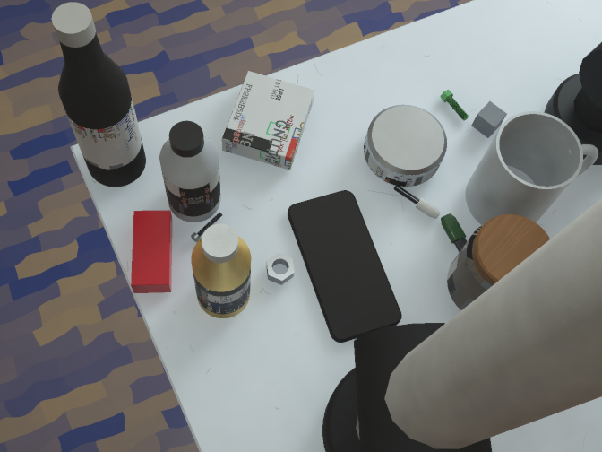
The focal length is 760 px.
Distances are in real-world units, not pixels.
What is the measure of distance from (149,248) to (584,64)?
0.46m

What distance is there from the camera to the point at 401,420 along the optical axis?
0.53 meters

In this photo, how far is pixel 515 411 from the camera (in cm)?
40.7

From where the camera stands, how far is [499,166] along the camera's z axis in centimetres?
71.1

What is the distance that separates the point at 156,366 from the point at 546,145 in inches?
32.94

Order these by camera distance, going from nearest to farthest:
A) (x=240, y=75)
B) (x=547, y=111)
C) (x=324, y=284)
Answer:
1. (x=324, y=284)
2. (x=547, y=111)
3. (x=240, y=75)

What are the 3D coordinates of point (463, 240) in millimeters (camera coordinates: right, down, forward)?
(168, 15, 782)

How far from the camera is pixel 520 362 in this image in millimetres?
365

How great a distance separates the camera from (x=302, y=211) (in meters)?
0.78

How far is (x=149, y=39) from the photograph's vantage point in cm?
162.2

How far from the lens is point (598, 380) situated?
33.4cm

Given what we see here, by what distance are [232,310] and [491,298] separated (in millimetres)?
369

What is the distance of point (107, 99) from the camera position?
65.4 centimetres

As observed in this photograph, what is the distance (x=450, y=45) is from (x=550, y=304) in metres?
0.62

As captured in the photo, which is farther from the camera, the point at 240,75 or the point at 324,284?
the point at 240,75

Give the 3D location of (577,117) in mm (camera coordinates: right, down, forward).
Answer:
(299, -117, 819)
